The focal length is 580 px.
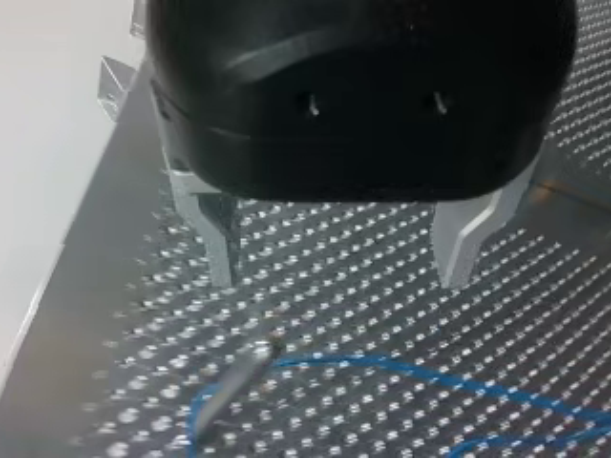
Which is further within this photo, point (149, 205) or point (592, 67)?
point (592, 67)

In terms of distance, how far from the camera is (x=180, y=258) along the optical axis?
0.402m

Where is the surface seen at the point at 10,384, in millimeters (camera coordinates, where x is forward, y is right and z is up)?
(326, -168, -89)

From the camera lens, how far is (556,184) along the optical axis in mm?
596

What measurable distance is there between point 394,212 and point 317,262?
0.310 ft

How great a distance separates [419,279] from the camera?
18.48 inches

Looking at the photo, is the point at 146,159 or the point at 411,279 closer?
the point at 146,159

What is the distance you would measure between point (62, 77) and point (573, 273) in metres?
0.478

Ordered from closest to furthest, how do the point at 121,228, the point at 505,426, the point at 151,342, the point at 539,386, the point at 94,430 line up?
the point at 94,430
the point at 151,342
the point at 121,228
the point at 505,426
the point at 539,386

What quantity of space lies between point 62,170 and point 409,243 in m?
0.278

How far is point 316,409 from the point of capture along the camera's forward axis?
0.383 m

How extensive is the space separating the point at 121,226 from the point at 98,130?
0.101 meters

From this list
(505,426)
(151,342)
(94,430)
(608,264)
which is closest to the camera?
(94,430)

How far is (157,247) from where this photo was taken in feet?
1.313

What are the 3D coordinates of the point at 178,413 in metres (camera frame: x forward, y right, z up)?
(0.350, -0.077, -0.112)

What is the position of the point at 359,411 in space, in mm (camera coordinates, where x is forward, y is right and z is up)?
(393, 37, -124)

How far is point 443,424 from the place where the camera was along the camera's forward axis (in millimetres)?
412

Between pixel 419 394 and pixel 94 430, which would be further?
pixel 419 394

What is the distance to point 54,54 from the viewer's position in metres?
0.483

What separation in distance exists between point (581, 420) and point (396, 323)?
16.8 centimetres

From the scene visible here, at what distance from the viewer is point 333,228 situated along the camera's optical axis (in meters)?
0.465

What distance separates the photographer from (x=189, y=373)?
0.364 m

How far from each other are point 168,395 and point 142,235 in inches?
4.44
